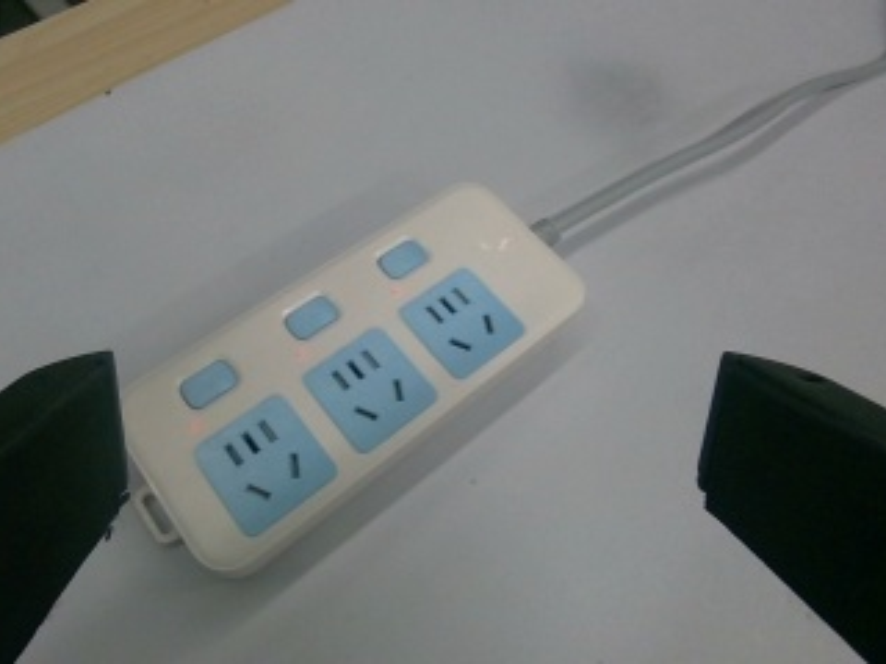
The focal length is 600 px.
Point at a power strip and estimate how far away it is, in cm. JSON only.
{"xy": [289, 408], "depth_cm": 19.6}
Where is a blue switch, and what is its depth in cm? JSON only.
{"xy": [217, 380], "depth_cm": 20.0}
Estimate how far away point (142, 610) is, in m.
0.198
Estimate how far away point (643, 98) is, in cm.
31.4
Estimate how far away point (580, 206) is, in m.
0.279
